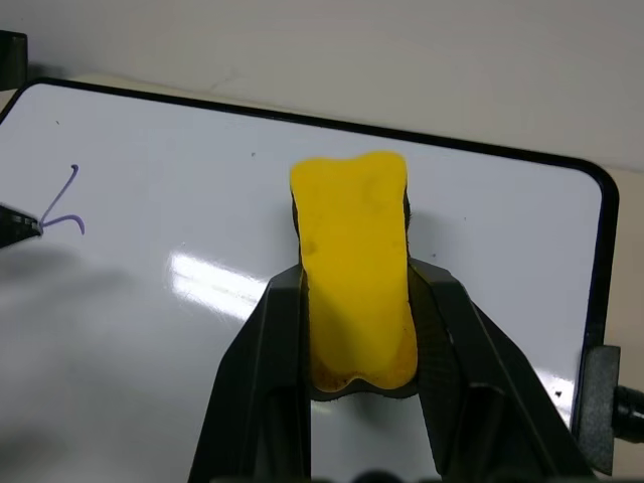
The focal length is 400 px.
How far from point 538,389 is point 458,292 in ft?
0.07

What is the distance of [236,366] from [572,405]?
0.09 metres

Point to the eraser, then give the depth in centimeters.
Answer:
(352, 243), 9.9 centimeters

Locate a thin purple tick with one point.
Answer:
(73,217)

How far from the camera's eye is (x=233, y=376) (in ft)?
0.21

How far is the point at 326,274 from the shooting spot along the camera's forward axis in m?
0.10

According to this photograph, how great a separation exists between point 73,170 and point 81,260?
50 millimetres

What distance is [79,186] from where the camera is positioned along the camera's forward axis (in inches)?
7.20

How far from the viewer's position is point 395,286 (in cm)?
9.3

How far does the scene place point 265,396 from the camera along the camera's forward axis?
61mm

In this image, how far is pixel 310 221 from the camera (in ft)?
0.34

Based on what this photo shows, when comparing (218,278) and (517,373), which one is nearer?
(517,373)

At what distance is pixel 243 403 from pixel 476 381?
37mm

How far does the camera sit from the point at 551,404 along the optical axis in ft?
0.20

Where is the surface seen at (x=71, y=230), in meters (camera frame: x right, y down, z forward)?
(-0.107, -0.004, 0.173)

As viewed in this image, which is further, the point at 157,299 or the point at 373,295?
the point at 157,299

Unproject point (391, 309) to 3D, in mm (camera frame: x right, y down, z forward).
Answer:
(17, 16, 91)

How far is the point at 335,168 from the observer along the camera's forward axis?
0.11m

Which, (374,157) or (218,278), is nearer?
(374,157)
